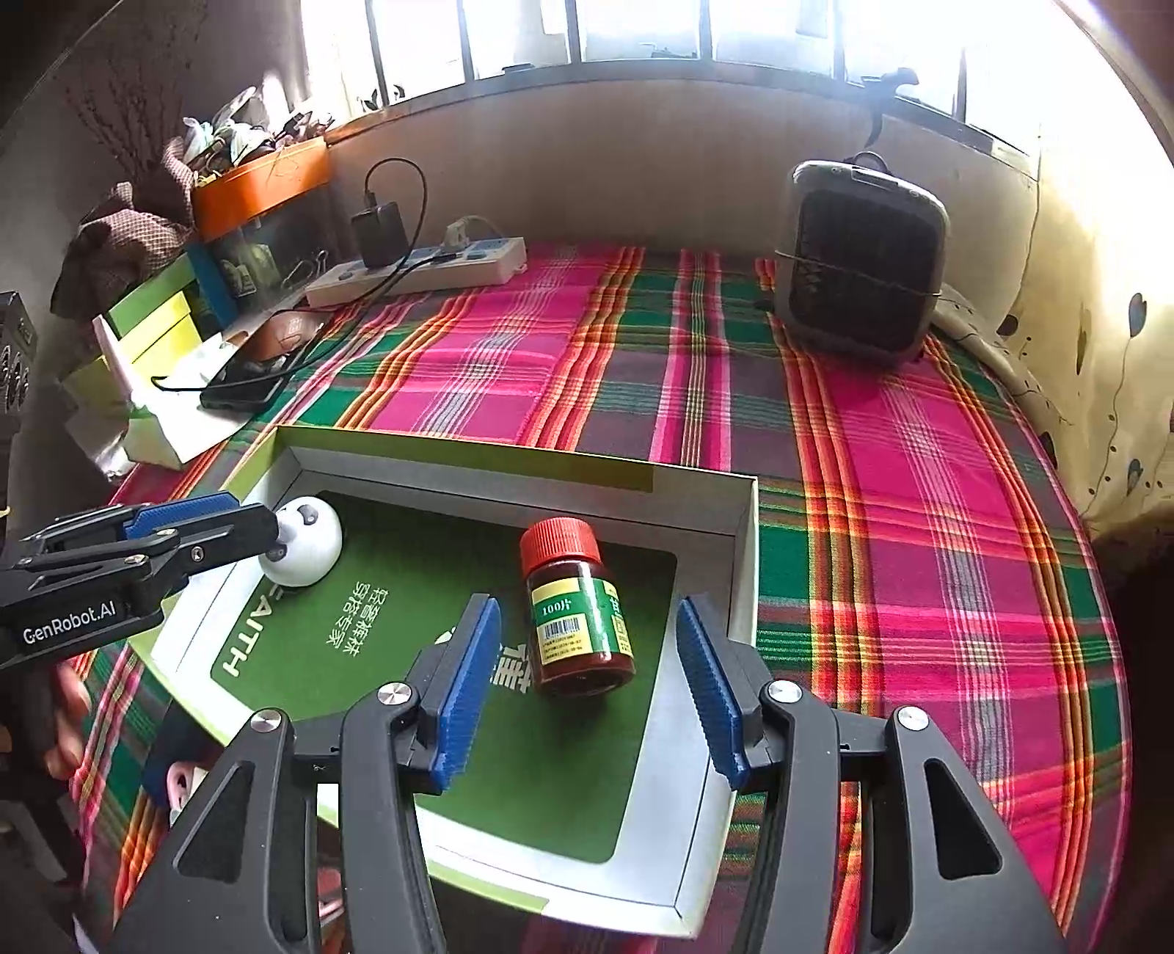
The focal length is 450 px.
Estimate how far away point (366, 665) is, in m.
0.150
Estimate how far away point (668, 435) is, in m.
0.225
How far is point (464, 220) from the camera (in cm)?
39.9
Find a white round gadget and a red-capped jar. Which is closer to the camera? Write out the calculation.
White round gadget: at (307, 548), depth ≈ 17.2 cm
Red-capped jar: at (580, 650), depth ≈ 12.2 cm
Compare the depths: 12.2 < 17.2
Closer to the camera: red-capped jar
